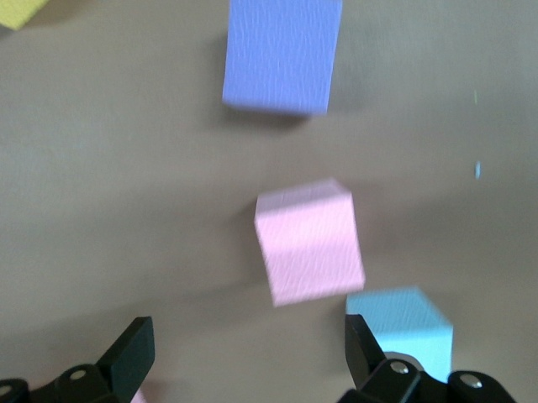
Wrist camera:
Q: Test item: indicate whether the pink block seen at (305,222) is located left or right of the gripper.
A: That's right.
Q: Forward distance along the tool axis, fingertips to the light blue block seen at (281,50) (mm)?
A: Estimated 27 millimeters.
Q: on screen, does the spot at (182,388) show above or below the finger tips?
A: In the frame, the spot at (182,388) is below the finger tips.
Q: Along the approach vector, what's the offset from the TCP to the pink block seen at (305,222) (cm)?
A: Approximately 3.5 centimeters.
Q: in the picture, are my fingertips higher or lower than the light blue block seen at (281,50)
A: The fingertips are lower in the picture.
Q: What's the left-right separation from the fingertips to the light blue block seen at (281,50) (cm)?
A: I'd say 1.7 centimeters right.
